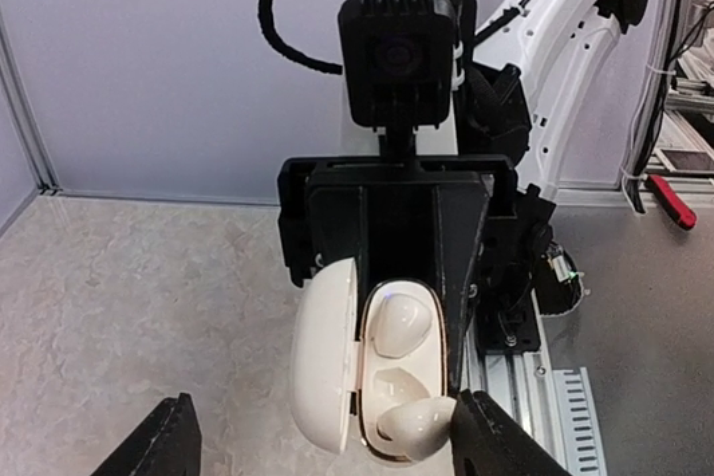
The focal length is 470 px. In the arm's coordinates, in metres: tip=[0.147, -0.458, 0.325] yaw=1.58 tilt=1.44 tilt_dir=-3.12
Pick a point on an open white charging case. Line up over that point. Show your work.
Open white charging case: pixel (402, 377)
Going straight down, the gripper lands at: (324, 427)
Gap right in the image ≈ 0.020 m
Gap up in the image ≈ 0.017 m
Image right, in the arm's axes = (cos(yaw), sin(yaw)) = (cos(1.58), sin(1.58)) = (-0.009, 1.000)
Image up, in the arm's axes = (-sin(yaw), cos(yaw)) = (-1.000, -0.009)
Move = gap right * image right + gap up * image up = 0.020 * (-0.009, 1.000) + 0.017 * (-1.000, -0.009) = (-0.017, 0.020) m
New position = tip + move = (0.147, -0.458) + (-0.017, 0.020) = (0.130, -0.438) m
Distance to move = sqrt((-0.017)^2 + 0.020^2) = 0.026 m
Already lined up (within 0.02 m)? 0.026 >= 0.02, so no
